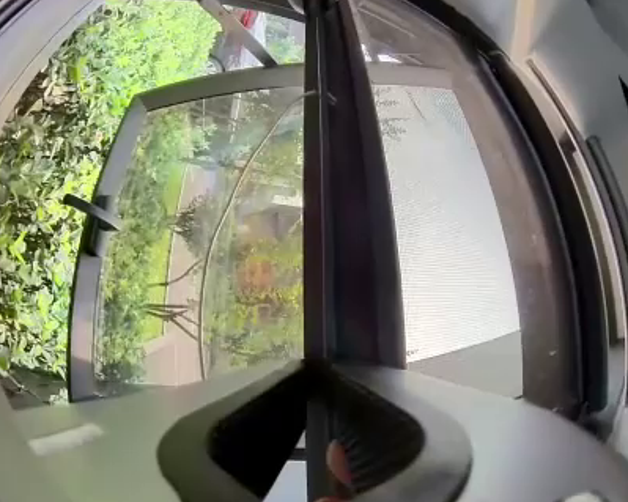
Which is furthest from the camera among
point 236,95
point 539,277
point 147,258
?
point 236,95

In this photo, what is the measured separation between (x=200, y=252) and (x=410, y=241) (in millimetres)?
327

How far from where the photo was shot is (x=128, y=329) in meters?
0.329

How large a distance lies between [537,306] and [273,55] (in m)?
0.656

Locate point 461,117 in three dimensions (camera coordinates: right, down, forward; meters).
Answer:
(0.303, -0.273, 0.399)

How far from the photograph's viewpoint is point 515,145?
1.019 feet

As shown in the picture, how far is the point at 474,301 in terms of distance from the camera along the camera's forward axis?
32.0 cm

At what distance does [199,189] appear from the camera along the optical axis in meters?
0.383

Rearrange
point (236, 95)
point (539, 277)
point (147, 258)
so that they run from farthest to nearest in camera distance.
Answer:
point (236, 95) → point (147, 258) → point (539, 277)

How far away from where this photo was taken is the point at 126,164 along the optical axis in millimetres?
424

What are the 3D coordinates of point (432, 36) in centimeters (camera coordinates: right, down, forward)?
(22.2, -40.5, 32.6)

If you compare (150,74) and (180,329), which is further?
(150,74)

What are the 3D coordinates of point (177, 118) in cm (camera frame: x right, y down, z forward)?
(-31.0, -29.6, 45.1)

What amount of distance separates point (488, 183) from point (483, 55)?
293 millimetres

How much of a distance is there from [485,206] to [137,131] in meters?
0.739

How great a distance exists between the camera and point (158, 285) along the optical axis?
349 mm

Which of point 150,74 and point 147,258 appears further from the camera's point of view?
point 150,74

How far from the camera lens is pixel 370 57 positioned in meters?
0.392

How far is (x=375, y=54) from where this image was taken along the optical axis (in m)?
0.387

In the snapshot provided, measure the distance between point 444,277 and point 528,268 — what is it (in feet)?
0.458

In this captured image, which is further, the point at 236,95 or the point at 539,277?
the point at 236,95

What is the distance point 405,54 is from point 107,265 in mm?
716

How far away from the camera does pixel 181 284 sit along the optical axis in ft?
1.139
